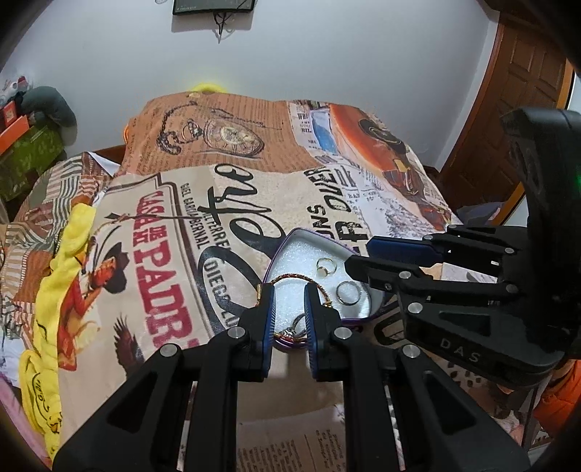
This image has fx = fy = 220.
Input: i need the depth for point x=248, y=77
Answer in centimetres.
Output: Around 99 centimetres.
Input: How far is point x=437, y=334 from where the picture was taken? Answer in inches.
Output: 3 inches.
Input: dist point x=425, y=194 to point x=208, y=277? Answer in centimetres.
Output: I'd say 52 centimetres.
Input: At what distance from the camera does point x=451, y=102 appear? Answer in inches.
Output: 51 inches or so.
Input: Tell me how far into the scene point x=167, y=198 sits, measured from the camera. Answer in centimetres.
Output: Its depth is about 26 centimetres.
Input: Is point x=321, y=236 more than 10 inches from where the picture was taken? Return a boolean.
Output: false
